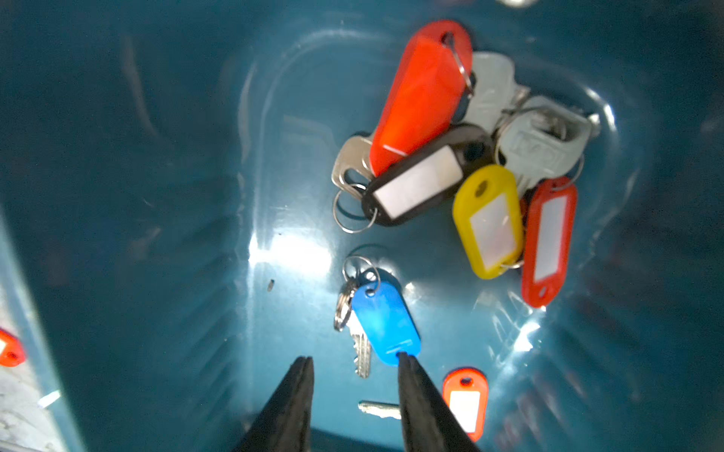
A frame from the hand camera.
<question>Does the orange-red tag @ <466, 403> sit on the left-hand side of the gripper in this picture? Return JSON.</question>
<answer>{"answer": false}</answer>
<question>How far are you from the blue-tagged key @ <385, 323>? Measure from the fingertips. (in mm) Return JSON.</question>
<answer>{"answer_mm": 25}</answer>
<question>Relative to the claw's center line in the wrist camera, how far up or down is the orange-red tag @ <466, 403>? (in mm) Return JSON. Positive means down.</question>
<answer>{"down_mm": 45}</answer>
